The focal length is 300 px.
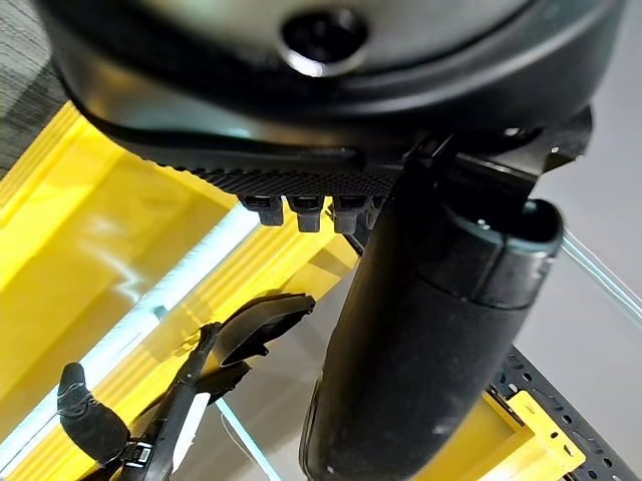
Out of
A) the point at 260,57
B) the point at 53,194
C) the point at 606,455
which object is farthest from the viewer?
the point at 53,194

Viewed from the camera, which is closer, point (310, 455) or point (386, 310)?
point (386, 310)

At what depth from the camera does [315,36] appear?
42 mm

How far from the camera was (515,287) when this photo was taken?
53mm

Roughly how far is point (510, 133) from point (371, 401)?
2.48 inches

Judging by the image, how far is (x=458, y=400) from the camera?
0.214 feet

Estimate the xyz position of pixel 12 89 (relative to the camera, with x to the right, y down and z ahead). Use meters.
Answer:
(-0.607, -0.310, 0.549)

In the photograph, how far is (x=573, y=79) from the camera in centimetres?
4.4

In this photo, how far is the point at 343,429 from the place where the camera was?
82 millimetres

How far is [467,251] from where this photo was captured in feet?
0.169

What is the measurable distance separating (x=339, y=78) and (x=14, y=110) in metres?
0.856

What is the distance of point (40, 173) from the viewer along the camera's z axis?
0.499 meters

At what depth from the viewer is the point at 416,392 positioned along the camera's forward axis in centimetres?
6.6

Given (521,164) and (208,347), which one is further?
(208,347)

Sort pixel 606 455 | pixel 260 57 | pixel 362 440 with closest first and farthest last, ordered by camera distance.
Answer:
pixel 260 57
pixel 362 440
pixel 606 455

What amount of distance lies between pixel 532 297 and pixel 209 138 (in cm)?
6.6

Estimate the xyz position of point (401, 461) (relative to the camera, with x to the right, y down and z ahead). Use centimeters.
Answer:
(1.7, 5.4, 8.0)

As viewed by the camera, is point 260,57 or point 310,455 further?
point 310,455

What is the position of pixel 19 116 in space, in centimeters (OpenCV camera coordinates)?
(-62.0, -27.1, 57.9)

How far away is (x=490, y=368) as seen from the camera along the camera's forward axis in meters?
0.063

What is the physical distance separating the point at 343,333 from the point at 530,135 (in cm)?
5.8

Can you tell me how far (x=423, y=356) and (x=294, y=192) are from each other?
0.058 metres
